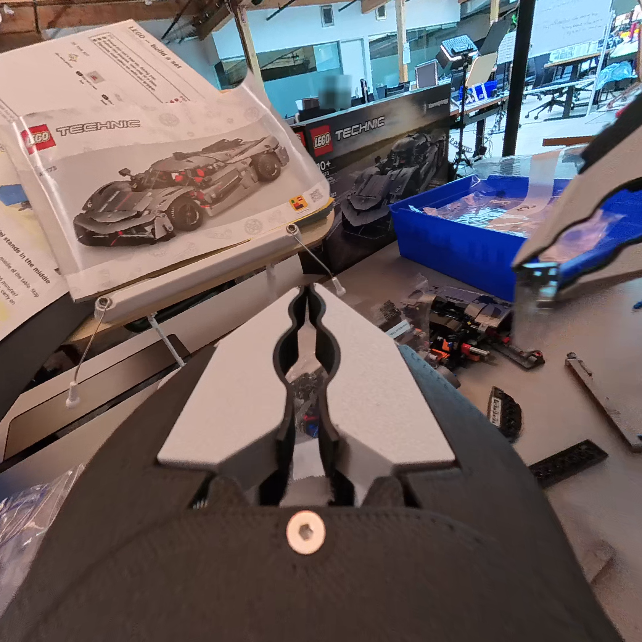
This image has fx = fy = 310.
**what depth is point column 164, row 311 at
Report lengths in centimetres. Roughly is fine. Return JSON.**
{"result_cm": 122}

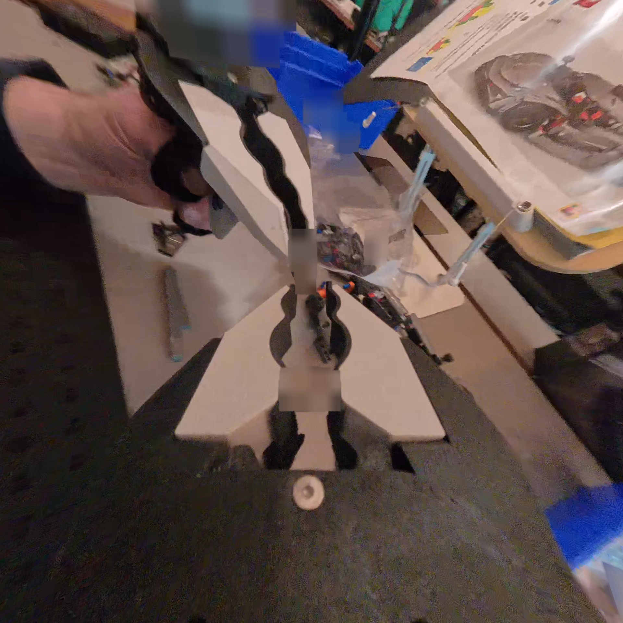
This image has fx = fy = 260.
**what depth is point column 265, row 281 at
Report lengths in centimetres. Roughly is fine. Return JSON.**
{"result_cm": 31}

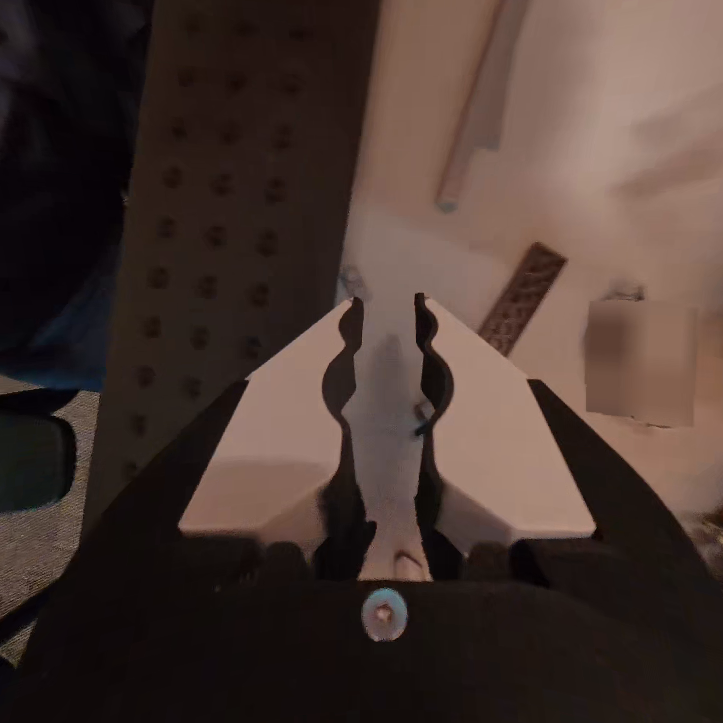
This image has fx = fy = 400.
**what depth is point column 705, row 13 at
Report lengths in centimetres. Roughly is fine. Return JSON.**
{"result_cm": 15}

